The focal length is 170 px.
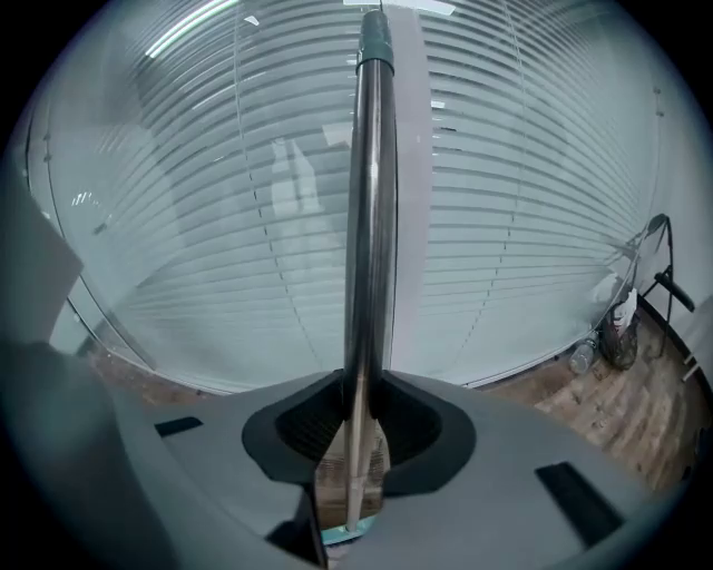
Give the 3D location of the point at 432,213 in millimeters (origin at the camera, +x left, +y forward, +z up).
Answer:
(-92, 191, 92)

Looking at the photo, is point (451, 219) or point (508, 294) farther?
point (508, 294)

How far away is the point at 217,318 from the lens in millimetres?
286

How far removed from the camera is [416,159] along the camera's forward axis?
15.6 centimetres

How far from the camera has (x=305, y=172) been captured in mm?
164

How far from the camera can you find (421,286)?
0.242 metres

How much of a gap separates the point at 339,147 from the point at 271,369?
47.0 centimetres

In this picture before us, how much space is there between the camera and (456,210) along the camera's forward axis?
0.187 m

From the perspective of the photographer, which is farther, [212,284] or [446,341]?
[446,341]

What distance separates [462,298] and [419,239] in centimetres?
14.0

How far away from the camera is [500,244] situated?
0.212 meters

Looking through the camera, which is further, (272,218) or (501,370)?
(501,370)

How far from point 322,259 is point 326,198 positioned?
0.081m

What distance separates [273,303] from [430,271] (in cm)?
25.7

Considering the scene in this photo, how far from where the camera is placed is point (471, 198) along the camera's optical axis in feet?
0.579

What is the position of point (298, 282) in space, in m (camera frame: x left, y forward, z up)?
(0.092, 0.246, 0.007)

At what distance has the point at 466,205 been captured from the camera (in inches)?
7.14
